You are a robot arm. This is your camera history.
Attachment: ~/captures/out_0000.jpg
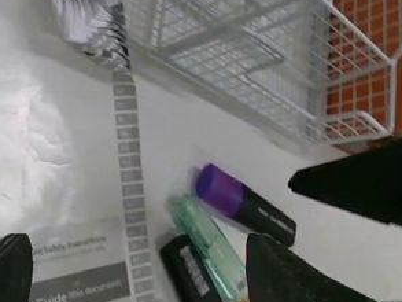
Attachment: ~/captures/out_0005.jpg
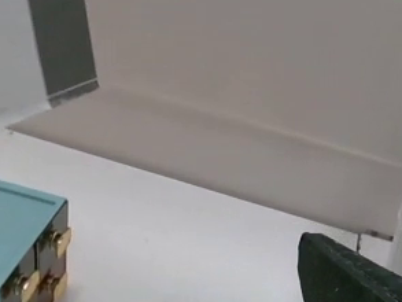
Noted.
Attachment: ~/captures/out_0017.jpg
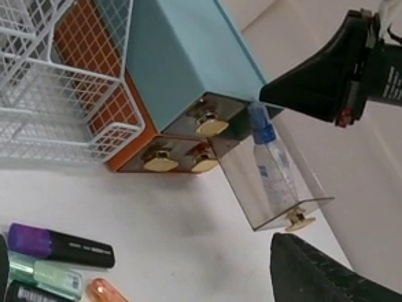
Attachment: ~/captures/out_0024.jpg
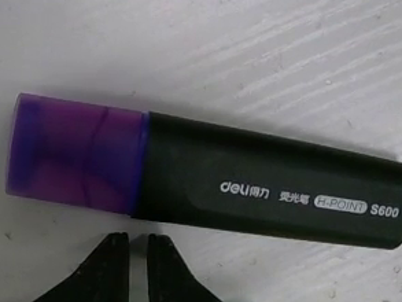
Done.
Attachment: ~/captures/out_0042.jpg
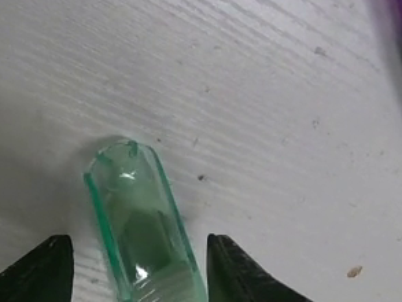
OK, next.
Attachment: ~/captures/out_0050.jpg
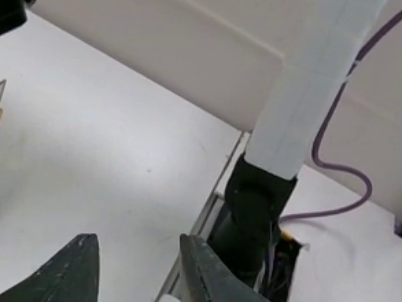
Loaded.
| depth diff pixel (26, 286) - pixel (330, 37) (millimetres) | -353 |
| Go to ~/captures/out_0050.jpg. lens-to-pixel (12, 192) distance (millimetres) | 561 |
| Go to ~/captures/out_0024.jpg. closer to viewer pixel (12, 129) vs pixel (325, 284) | pixel (12, 129) |
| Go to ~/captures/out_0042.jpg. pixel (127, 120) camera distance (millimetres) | 142 |
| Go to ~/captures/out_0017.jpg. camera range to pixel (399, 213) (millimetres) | 874 |
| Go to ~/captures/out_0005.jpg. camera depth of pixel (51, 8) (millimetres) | 357 |
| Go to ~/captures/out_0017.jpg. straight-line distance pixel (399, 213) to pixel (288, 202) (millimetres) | 387 |
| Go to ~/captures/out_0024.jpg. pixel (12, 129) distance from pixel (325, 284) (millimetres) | 98 |
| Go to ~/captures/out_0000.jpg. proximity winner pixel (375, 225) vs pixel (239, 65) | pixel (239, 65) |
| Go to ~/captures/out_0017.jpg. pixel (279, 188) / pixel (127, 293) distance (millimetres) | 195 |
